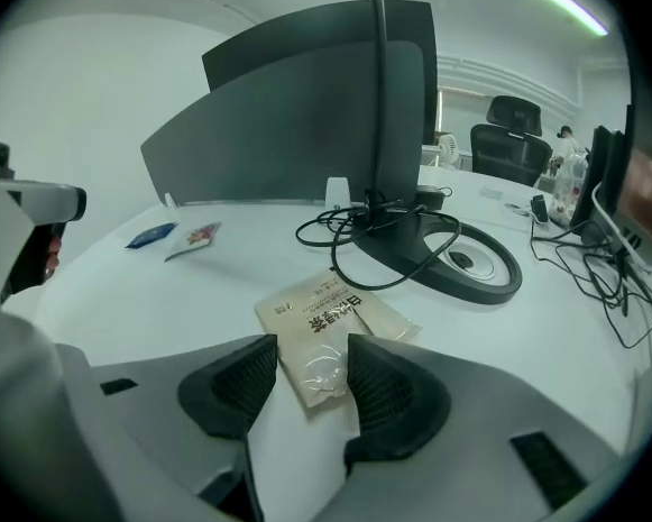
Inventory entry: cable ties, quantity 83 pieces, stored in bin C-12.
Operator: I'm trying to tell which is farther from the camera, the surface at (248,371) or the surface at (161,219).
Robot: The surface at (161,219) lies farther out.
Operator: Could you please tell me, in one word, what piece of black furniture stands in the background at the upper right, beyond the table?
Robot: Chair
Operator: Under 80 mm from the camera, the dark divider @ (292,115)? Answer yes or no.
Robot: No.
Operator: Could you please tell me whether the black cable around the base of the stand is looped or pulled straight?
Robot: The black cable is lying in loose loops.
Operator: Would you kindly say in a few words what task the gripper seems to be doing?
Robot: Picking up a beige packet
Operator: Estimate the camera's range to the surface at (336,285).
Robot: Around 154 mm.
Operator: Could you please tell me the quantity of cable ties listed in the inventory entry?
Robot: The entry lists 83 pieces of cable ties.
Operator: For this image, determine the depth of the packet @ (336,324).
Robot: 123 mm, roughly.
